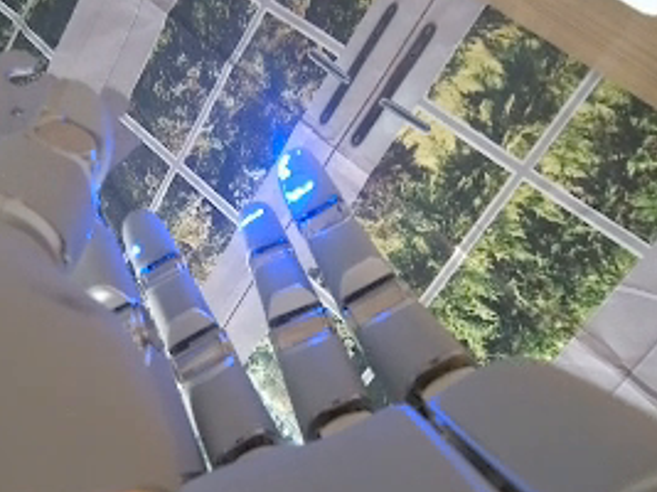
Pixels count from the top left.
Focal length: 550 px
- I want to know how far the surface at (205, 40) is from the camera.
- approximately 67.0 centimetres
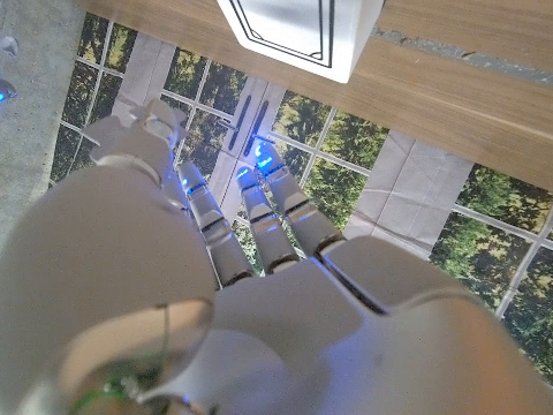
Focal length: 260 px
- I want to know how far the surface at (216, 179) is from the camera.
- approximately 62.8 centimetres
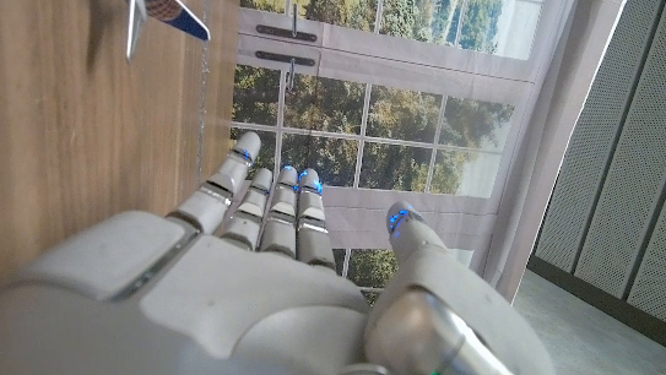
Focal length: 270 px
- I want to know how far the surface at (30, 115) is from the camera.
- approximately 9.7 centimetres
